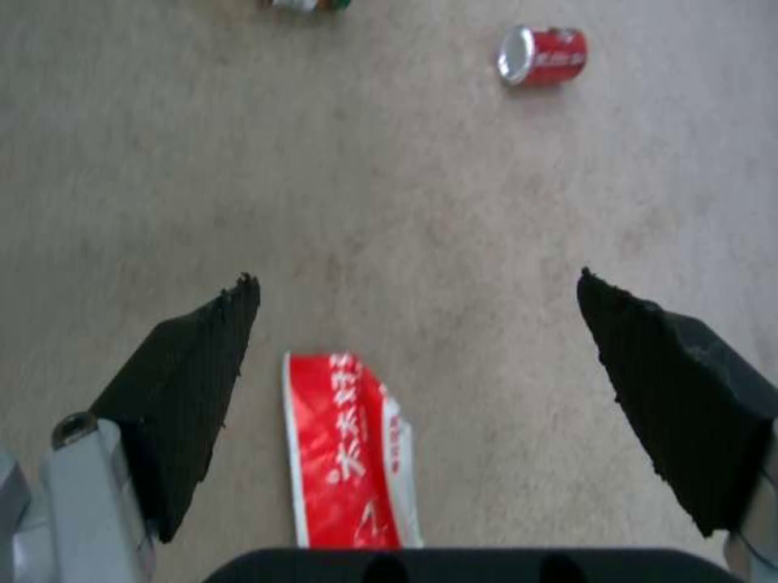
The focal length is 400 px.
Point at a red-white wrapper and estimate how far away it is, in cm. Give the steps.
Pixel: (347, 430)
Edges: (289, 456), (411, 445)
Size in the image = sqrt((411 - 289)^2 + (456 - 445)^2) = 122 px
Real size: about 9.6 cm
Depth = focal length * real size / size in the image = 400 * 9.6 / 122 = 31.5 cm
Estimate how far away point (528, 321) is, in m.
0.48
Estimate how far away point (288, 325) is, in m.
0.34
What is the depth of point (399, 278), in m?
0.40
